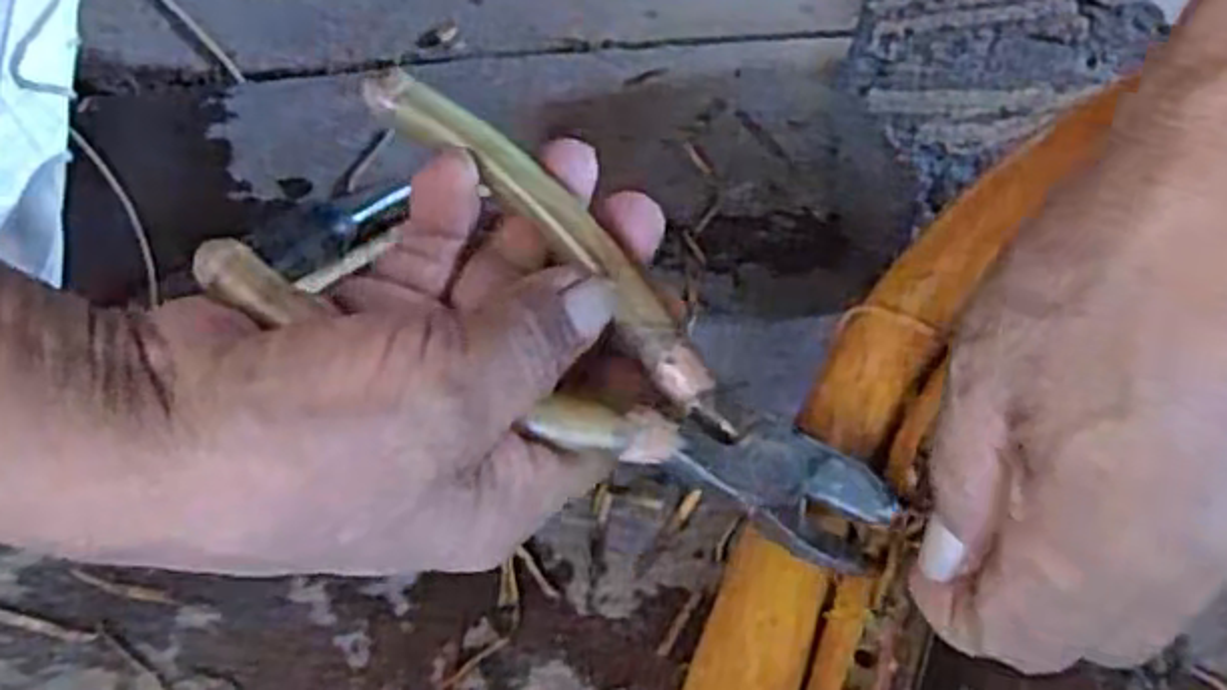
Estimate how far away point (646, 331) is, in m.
0.277
